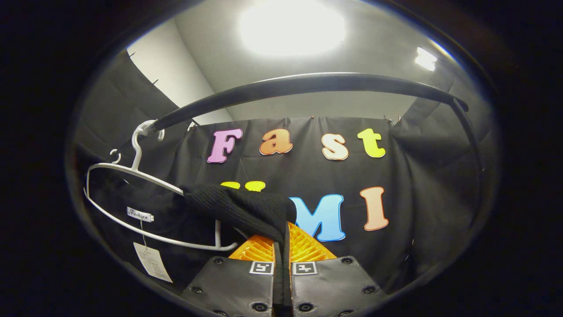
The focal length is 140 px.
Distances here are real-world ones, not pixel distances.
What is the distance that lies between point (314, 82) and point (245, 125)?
3.635 ft

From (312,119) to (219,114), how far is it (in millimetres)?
2060

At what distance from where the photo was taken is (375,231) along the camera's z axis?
517 mm

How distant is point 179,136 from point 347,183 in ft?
4.63

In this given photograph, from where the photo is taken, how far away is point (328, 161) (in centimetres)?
80.5

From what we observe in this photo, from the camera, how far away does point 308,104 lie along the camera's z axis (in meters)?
2.35

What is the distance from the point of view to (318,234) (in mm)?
578

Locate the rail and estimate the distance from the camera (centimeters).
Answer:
[307, 83], 8.6 centimeters

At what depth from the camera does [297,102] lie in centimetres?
235.4

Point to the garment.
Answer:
(237, 209)

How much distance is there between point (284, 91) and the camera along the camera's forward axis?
93 millimetres

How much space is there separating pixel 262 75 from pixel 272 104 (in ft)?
2.33

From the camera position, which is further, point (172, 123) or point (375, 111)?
point (375, 111)

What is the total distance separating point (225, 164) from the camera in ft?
2.95

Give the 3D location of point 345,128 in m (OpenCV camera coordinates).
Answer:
(0.459, -0.275, 0.935)

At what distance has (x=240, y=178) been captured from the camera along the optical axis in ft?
2.69

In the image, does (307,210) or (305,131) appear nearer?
(307,210)

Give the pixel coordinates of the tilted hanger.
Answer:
(132, 171)

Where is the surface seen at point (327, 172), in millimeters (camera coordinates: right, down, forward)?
(252, 67, 764)

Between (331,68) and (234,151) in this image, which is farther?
(331,68)
